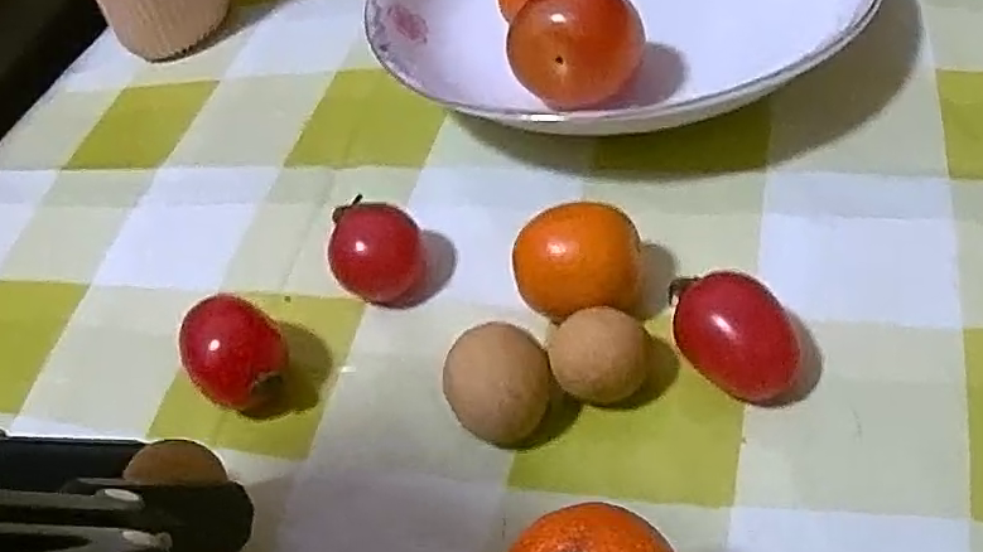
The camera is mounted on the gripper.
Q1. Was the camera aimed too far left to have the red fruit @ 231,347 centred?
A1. no

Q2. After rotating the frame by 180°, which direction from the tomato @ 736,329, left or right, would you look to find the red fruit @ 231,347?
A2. right

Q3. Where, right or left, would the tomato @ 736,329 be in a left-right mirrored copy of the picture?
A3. left

